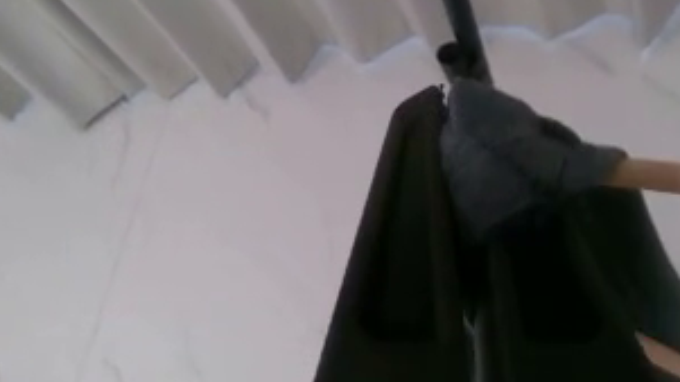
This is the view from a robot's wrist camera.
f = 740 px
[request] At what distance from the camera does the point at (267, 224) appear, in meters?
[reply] 1.547
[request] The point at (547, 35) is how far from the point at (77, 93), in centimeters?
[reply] 114.1
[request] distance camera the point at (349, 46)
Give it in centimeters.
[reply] 162.4
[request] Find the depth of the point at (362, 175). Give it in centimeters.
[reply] 149.3
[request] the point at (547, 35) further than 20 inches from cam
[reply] yep
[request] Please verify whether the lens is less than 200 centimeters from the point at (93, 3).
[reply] yep
